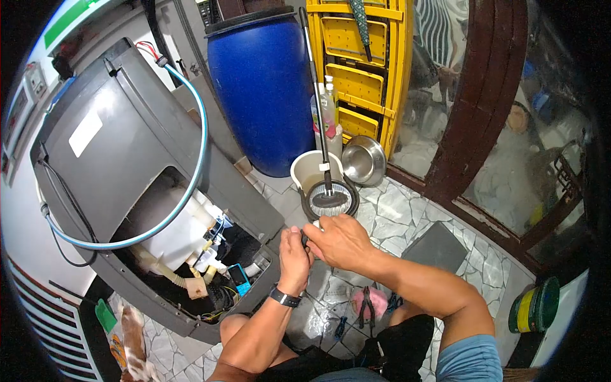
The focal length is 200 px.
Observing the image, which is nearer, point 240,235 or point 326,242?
point 326,242

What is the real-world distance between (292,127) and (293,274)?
0.768 m

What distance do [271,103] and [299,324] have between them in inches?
39.68

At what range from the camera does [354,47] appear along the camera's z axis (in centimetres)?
67.6

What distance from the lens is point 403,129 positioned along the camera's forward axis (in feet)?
4.197

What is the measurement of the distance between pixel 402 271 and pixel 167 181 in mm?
593

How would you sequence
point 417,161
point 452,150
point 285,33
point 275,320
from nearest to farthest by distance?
point 275,320, point 285,33, point 452,150, point 417,161

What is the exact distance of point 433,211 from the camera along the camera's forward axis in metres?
0.944

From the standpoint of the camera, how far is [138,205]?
1.346 ft

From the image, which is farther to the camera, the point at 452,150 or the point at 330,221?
the point at 452,150

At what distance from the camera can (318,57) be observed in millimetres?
823

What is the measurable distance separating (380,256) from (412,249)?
28.09 inches

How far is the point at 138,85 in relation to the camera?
30.9cm

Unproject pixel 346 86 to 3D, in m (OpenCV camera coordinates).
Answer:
(0.235, -0.514, 0.873)

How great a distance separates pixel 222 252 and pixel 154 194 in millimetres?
354

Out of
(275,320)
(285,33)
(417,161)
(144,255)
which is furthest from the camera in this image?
(417,161)

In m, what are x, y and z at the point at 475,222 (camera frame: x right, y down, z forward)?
(1.063, 0.210, 0.815)

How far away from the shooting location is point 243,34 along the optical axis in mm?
562

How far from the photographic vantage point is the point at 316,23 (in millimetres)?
654

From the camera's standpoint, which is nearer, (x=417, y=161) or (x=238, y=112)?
(x=238, y=112)

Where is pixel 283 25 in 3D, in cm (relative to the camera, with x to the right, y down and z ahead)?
(-6.8, -66.9, 59.6)

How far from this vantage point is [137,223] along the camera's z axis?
1.299ft

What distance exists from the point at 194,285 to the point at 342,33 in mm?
1115
